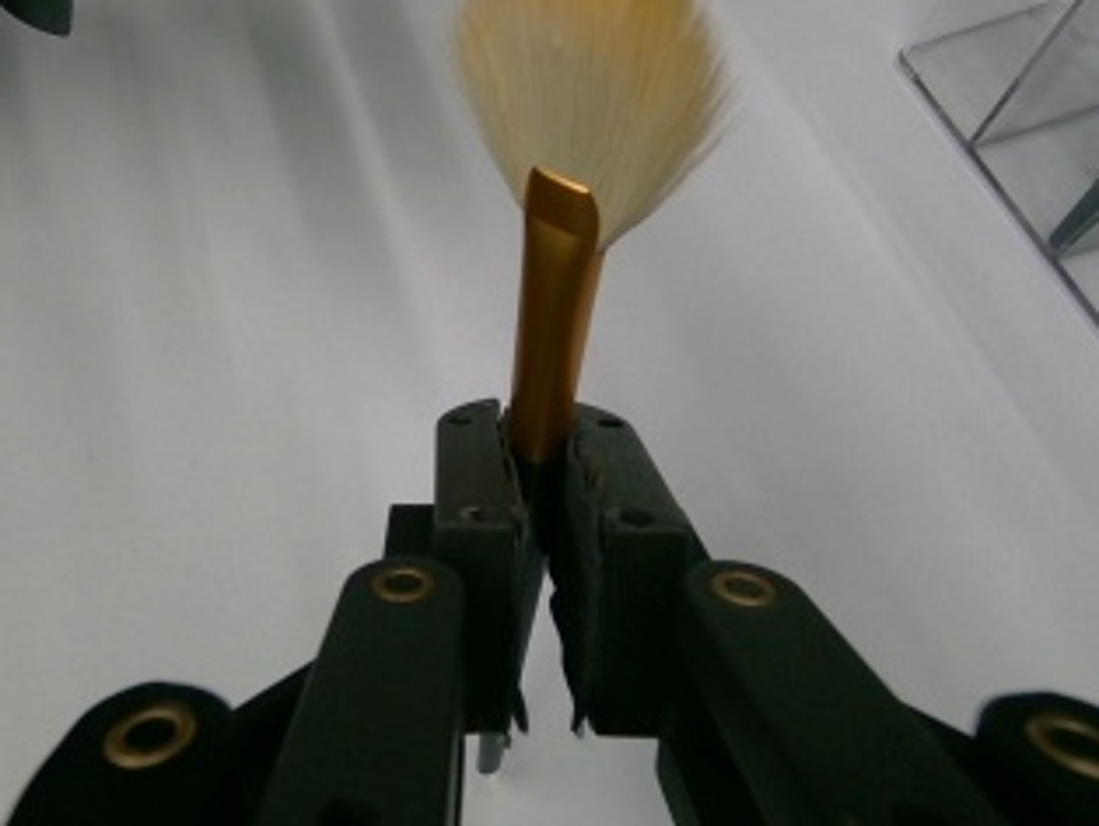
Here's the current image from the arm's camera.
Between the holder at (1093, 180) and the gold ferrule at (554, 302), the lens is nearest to the gold ferrule.
